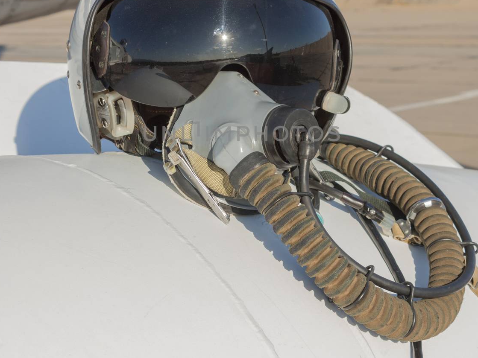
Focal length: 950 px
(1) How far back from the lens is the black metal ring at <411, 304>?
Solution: 80.0 cm
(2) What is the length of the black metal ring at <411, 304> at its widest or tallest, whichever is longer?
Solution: 4.9 cm
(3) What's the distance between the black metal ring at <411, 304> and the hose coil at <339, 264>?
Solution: 7.6 cm
